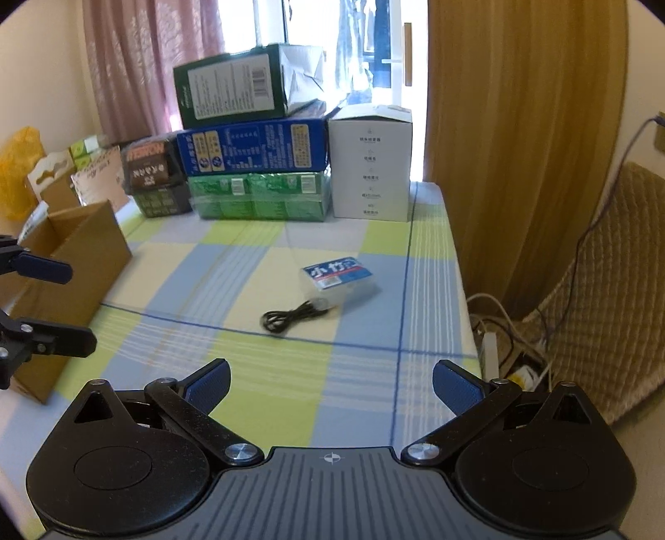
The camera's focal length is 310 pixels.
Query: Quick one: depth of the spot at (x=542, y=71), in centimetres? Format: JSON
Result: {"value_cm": 41.0}
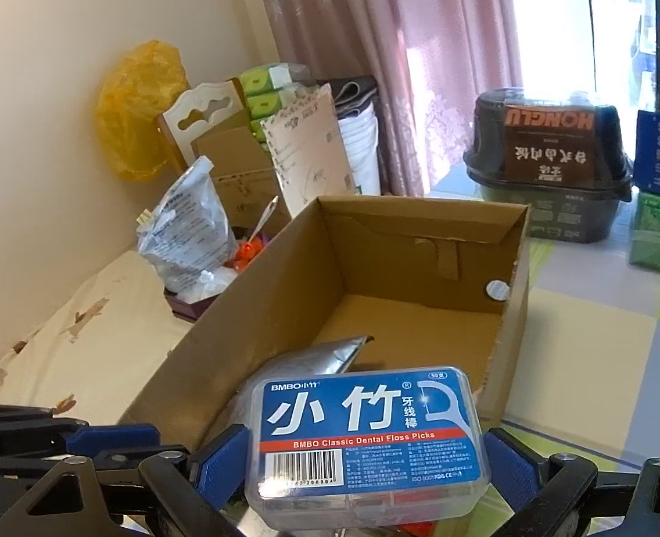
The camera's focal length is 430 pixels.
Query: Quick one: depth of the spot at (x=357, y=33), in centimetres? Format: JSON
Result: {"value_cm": 149.9}
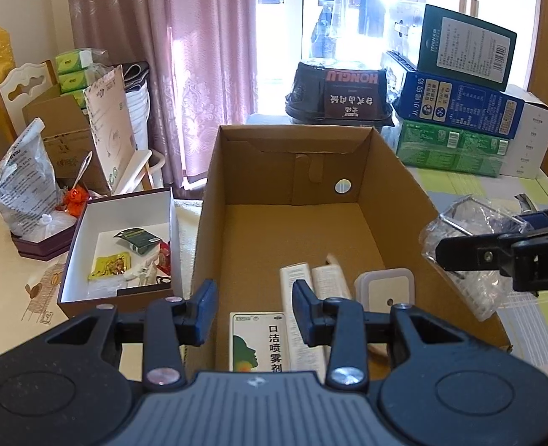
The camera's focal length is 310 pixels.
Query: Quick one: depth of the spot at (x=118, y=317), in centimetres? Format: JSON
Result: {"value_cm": 8.9}
